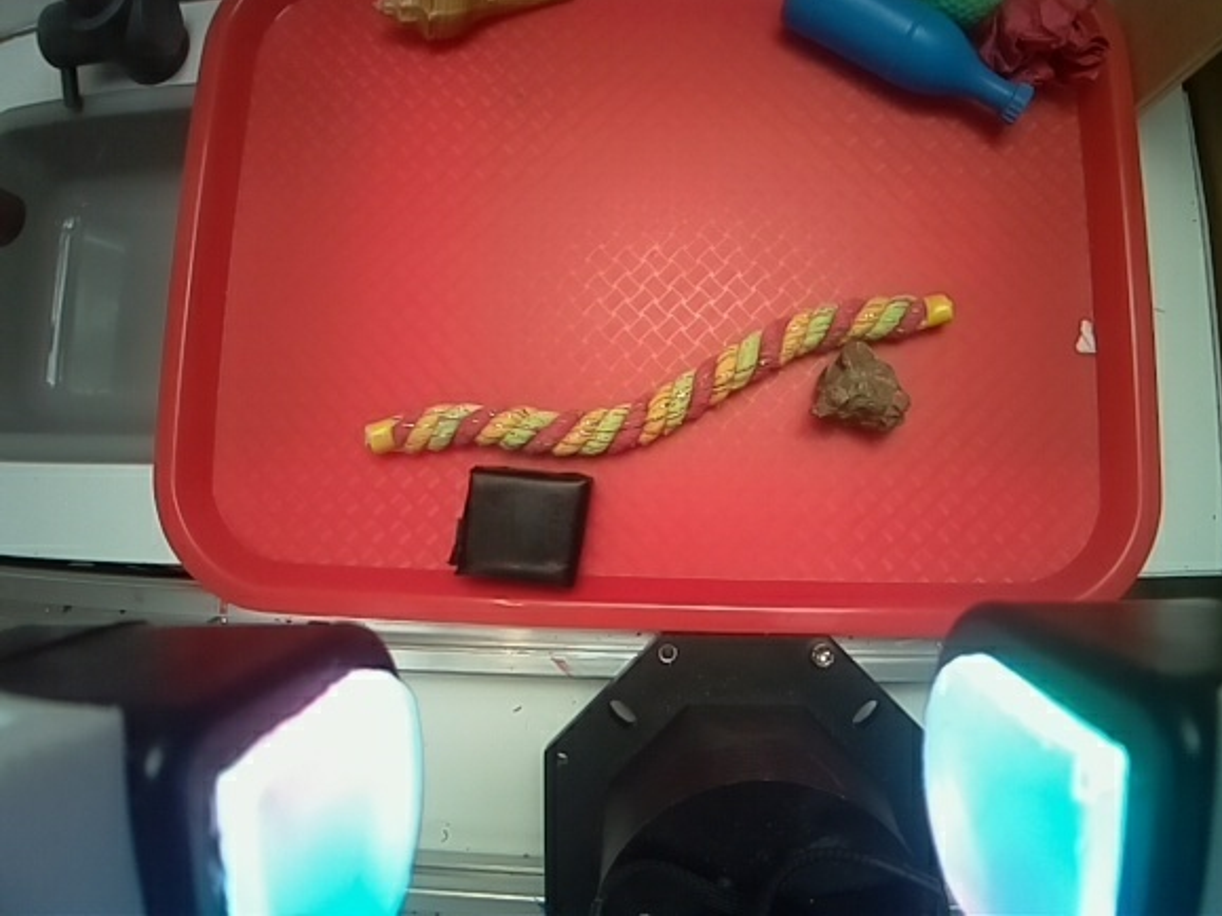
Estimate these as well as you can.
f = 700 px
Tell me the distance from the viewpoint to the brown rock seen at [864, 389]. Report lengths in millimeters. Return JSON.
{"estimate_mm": 273}
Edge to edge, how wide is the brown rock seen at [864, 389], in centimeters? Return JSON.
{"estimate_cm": 3.6}
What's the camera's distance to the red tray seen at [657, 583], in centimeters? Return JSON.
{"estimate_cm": 28.5}
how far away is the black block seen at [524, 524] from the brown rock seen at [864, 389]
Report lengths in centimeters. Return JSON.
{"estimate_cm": 14.3}
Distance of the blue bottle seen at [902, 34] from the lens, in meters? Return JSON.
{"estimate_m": 0.278}
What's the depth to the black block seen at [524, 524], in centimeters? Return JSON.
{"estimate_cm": 27.2}
